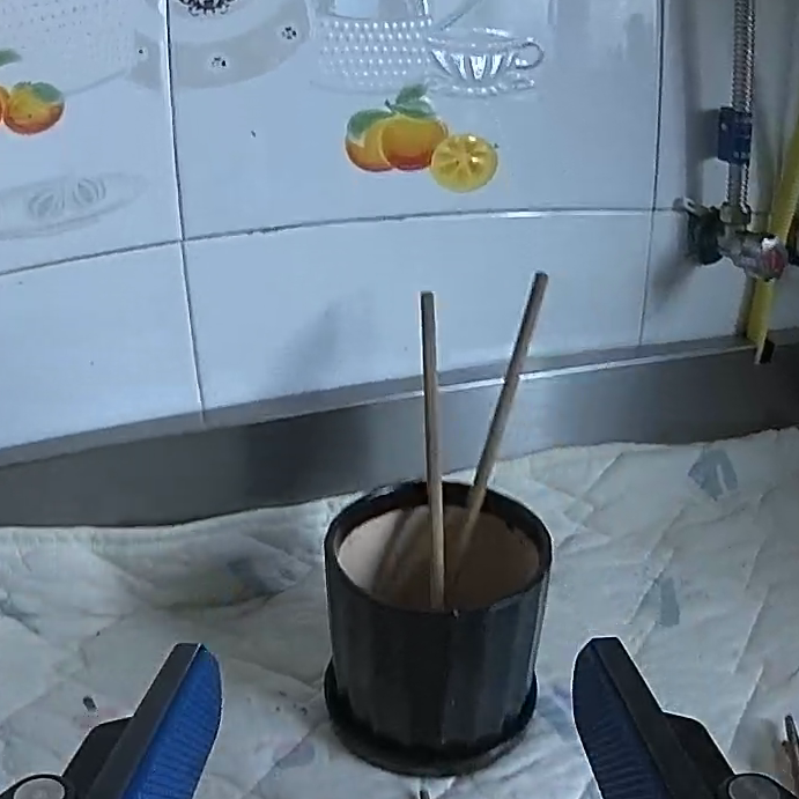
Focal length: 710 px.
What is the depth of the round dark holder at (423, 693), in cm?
31.6
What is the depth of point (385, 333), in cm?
44.8
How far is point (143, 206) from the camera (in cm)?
35.9
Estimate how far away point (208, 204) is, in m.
0.37
